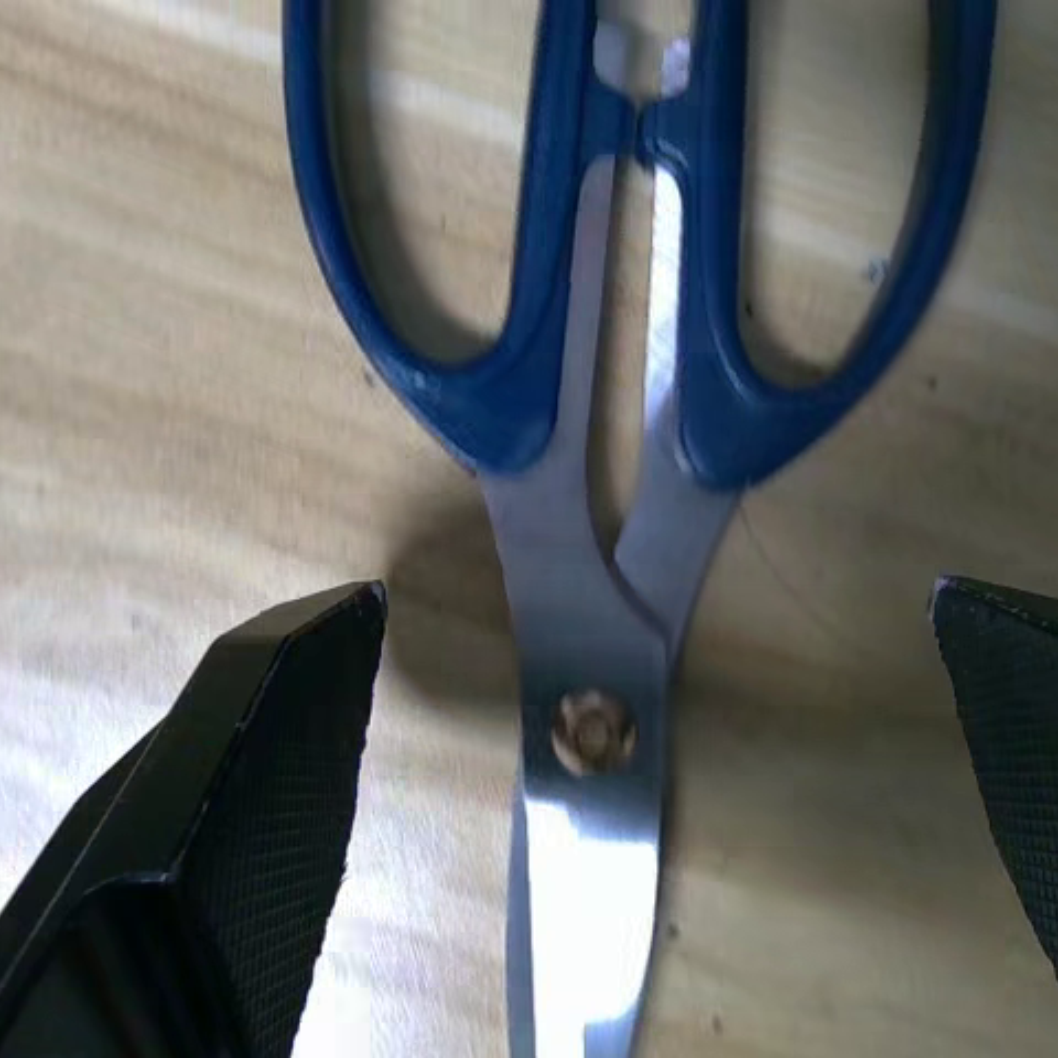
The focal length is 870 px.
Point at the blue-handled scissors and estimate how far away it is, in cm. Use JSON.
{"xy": [598, 622], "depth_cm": 10.5}
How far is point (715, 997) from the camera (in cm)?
11.6
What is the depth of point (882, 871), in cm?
11.6
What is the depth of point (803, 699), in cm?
11.4
